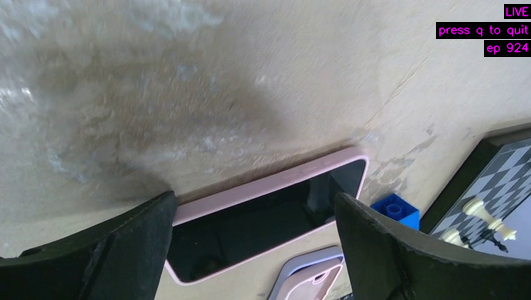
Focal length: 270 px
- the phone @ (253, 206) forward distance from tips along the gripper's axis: 6 mm
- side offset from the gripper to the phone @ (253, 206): 2 mm to the left
